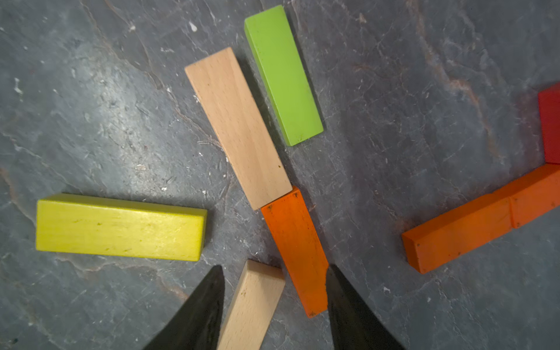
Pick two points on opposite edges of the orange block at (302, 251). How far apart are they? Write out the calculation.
True size ≈ 2.9 cm
Edge pixels: (283, 260), (320, 244)
Apparent size = √((320 − 283)² + (260 − 244)²) = 40 px
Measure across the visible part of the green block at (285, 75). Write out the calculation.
True size ≈ 2.7 cm
Edge pixels: (264, 83), (303, 69)
Apparent size = √((303 − 264)² + (83 − 69)²) = 41 px
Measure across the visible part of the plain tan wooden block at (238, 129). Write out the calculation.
True size ≈ 2.9 cm
Edge pixels: (219, 139), (262, 119)
Apparent size = √((262 − 219)² + (139 − 119)²) = 47 px
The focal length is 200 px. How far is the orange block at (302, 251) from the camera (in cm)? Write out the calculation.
Distance = focal length × true size ÷ apparent size = 200 × 2.9 ÷ 40 = 14.5 cm
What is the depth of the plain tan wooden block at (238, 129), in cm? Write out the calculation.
Distance = focal length × true size ÷ apparent size = 200 × 2.9 ÷ 47 = 12.3 cm
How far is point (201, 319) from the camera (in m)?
0.071
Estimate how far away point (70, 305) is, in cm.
13.5
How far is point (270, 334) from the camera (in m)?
0.164
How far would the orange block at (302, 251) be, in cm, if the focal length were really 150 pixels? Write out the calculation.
Distance = focal length × true size ÷ apparent size = 150 × 2.9 ÷ 40 = 10.9 cm
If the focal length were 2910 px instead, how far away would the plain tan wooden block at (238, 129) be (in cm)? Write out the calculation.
Distance = focal length × true size ÷ apparent size = 2910 × 2.9 ÷ 47 = 179.6 cm
